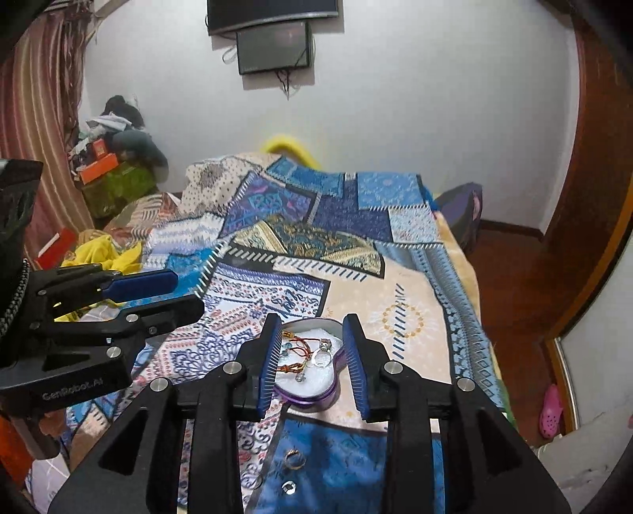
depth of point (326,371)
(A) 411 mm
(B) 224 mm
(B) 224 mm
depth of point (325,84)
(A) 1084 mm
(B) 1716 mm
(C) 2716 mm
(A) 1084 mm
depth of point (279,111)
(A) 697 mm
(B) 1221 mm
(B) 1221 mm
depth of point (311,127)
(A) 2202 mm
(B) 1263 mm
(B) 1263 mm
